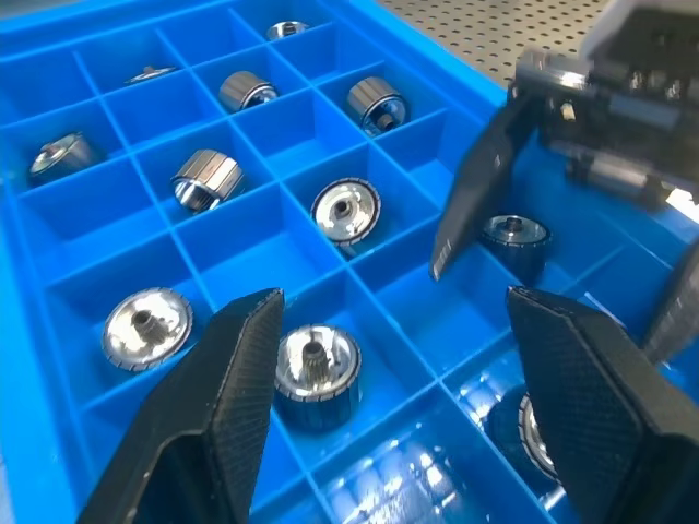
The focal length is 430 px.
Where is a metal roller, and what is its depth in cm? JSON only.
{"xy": [210, 177], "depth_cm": 20.4}
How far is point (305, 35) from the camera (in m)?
0.275
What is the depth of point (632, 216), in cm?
16.8
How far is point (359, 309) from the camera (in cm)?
17.8
